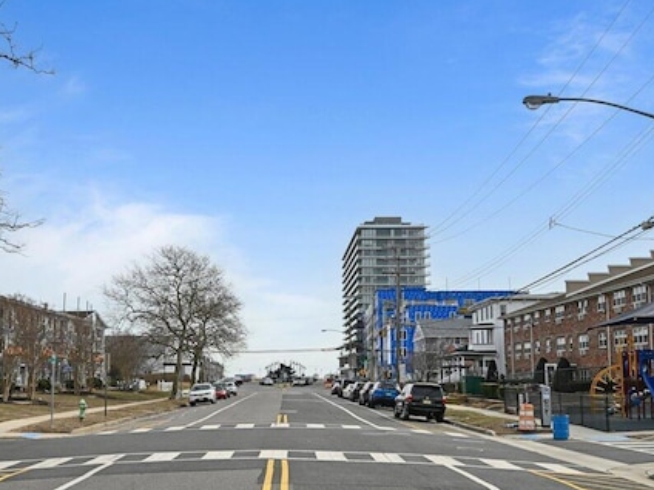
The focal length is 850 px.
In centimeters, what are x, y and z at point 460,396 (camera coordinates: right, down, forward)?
(952, 1089, 6148)

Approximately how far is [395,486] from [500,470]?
4163 millimetres

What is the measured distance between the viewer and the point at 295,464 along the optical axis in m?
16.5

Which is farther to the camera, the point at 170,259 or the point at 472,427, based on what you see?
the point at 170,259

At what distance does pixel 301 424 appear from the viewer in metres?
32.4

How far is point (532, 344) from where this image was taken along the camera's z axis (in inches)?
2752

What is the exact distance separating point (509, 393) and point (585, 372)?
14874mm

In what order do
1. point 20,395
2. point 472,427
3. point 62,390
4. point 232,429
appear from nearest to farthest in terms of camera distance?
point 232,429, point 472,427, point 20,395, point 62,390

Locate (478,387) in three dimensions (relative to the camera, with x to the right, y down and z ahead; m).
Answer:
(10.89, 10.28, 61.91)

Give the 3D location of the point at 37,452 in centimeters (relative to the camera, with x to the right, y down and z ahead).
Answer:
(-732, 526, 2103)

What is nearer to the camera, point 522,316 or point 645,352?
point 645,352

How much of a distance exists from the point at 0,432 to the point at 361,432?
12789 millimetres

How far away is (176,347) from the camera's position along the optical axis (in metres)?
77.4

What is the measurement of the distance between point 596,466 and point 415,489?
798 cm

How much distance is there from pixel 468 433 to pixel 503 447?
7.66 metres

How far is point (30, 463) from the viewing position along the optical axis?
18.1 meters

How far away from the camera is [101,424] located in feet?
117

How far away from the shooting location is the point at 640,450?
2344cm

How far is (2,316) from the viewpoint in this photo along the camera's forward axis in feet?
194

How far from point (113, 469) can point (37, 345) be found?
3872 cm

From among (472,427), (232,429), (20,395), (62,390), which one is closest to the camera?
(232,429)

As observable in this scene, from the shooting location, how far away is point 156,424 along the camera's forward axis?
35.2m

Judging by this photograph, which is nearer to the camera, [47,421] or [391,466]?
[391,466]
